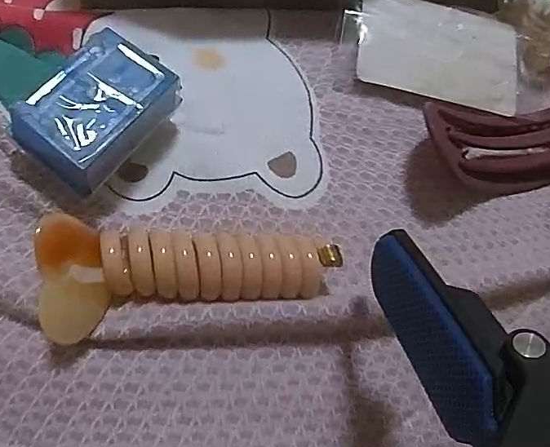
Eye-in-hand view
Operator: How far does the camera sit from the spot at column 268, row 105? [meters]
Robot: Approx. 0.166 m
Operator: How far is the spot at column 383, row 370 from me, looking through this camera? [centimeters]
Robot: Approx. 14.2 cm
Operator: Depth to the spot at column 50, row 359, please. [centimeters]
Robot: Approx. 11.8 cm
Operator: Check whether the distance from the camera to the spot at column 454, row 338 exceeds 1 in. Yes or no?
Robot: Yes
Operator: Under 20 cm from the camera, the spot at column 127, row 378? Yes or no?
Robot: Yes
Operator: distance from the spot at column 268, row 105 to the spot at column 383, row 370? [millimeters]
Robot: Approx. 94 mm
